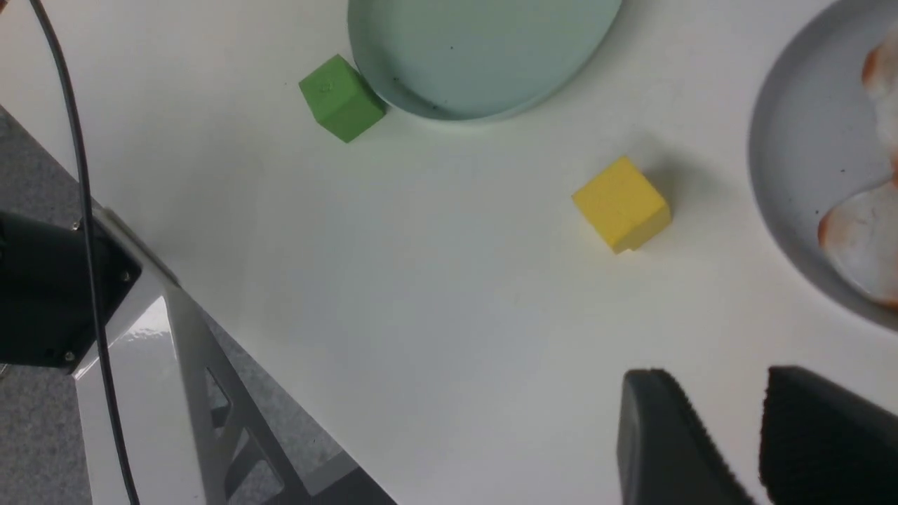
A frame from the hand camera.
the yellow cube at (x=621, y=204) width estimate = 3.5 cm
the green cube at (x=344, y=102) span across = 3.8 cm
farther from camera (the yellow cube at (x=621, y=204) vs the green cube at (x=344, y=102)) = the green cube
